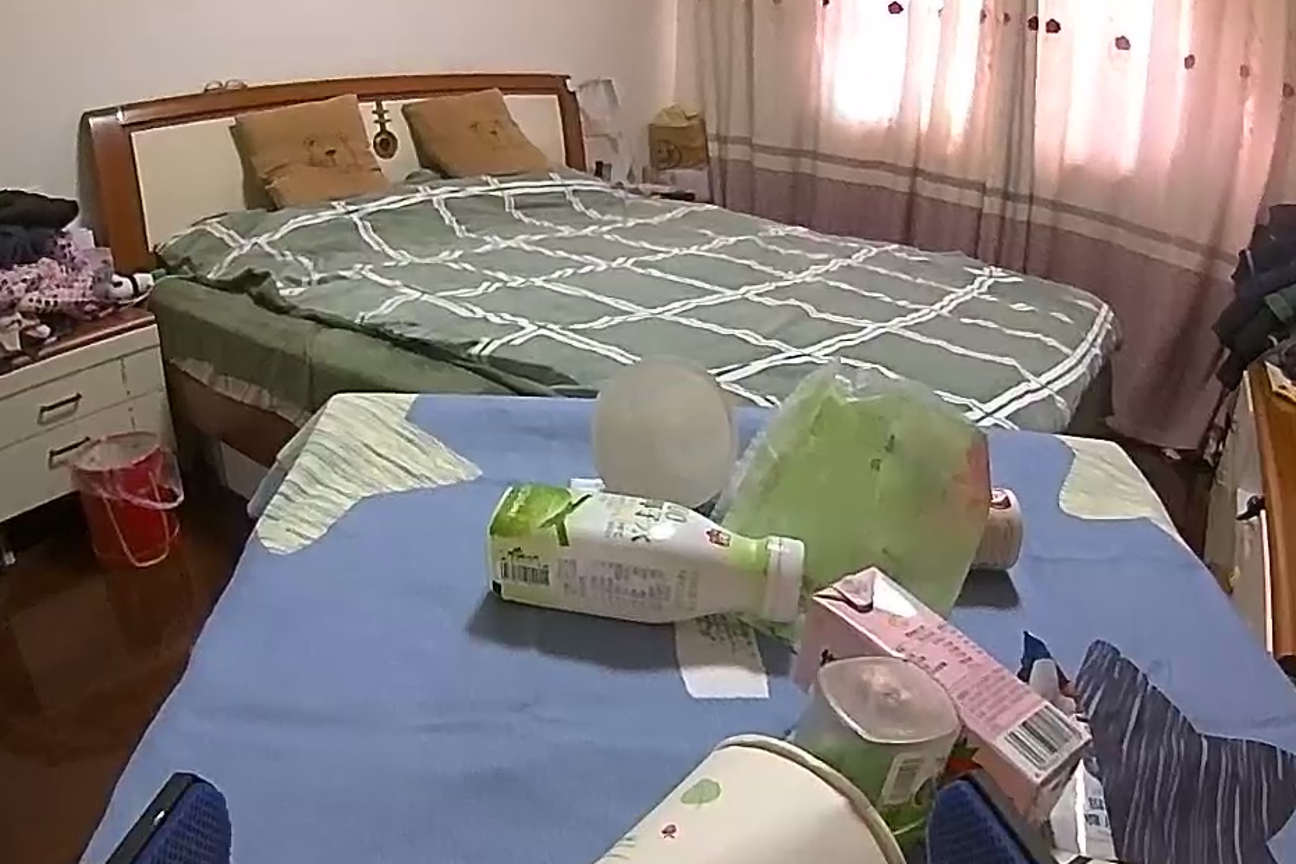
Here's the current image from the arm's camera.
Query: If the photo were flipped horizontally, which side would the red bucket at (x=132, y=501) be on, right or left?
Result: right
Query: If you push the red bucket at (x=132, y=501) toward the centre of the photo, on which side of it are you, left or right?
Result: left
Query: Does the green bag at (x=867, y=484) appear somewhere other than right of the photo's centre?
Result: no
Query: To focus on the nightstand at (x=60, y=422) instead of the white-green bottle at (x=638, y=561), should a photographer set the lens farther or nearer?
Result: farther
